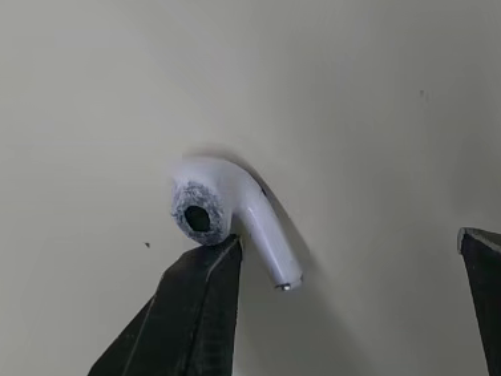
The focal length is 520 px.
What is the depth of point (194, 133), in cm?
9.8
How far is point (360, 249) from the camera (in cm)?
10.6
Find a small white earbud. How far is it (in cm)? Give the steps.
Pixel: (226, 217)
Edge pixels: (172, 179), (289, 243)
Span in pixels = √((289 - 172)² + (243 - 179)²) = 133 px
Actual span ≈ 2.6 cm
Depth = focal length × actual span / span in pixels = 520 × 2.6 / 133 = 10.2 cm
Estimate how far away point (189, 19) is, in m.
0.092
